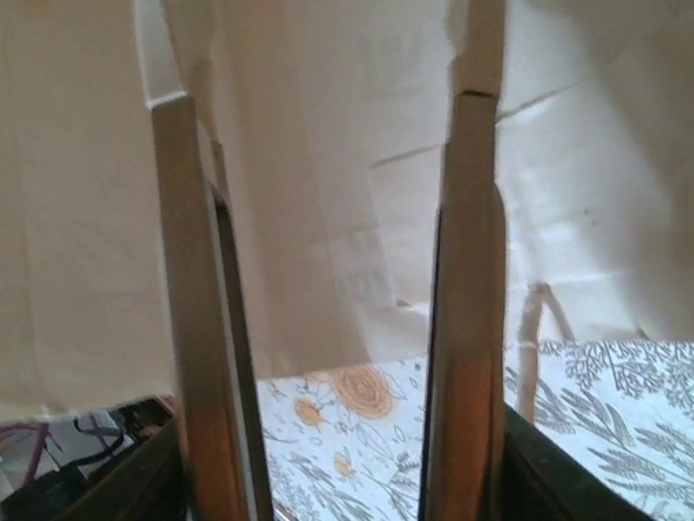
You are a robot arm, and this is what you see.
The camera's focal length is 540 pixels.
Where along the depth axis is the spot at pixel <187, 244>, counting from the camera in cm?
8.7 cm
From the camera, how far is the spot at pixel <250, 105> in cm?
23.6 cm
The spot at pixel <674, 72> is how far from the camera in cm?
14.4 cm
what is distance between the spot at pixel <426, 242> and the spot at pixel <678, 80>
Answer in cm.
10.0 cm
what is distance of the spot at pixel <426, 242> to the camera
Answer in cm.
21.4 cm
